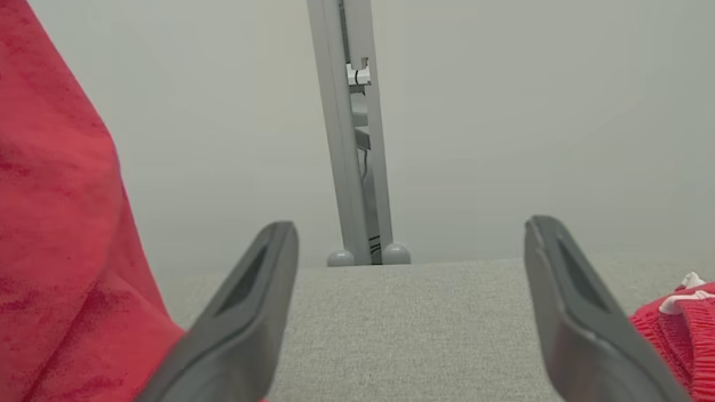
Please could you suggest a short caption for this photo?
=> Gripper's view between two red fabric items
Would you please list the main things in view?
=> Red fabric items, gripper fingers, a metal post, a pale wall or panel, a grey surface
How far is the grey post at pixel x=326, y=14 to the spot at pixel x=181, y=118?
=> 22.9 centimetres
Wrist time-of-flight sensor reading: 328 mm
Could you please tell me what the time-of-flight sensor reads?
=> The time-of-flight sensor reads 328 mm.
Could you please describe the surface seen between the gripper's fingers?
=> It is a flat, grey surface with a textured, fabric-like look.
